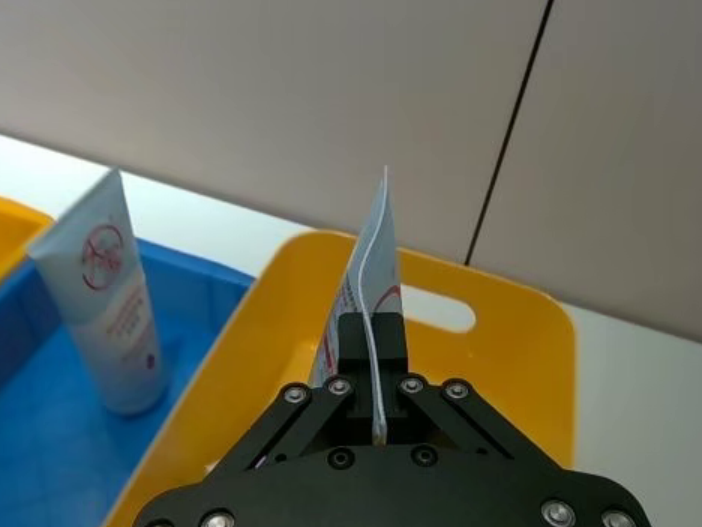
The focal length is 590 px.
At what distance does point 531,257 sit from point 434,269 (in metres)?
0.145

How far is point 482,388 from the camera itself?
1.389ft

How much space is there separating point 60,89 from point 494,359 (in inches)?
18.25

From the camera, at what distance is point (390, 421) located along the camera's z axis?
14.9cm

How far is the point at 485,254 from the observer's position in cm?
50.3

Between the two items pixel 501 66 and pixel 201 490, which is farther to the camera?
pixel 501 66

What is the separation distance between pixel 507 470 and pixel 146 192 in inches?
21.10

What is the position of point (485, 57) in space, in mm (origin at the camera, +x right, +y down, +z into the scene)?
(88, -135, 385)

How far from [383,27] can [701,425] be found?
37.4 cm

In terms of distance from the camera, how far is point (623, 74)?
14.23 inches

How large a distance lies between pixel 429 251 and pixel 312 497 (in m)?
0.425

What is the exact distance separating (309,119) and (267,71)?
0.049m

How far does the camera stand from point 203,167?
1.836 ft

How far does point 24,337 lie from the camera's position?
1.370ft

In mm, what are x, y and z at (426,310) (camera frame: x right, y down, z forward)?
(65, 40, 510)

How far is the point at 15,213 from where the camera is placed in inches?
17.41

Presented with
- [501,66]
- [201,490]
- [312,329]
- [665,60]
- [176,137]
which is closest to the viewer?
[201,490]

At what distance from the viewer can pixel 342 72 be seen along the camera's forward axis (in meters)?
0.432

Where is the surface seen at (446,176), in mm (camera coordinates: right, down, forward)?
(75, -68, 463)

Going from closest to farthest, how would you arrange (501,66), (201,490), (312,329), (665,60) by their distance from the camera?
(201,490)
(665,60)
(501,66)
(312,329)

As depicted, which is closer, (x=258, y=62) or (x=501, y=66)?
(x=501, y=66)

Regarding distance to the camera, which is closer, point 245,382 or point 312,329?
point 245,382

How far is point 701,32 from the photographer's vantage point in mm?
331
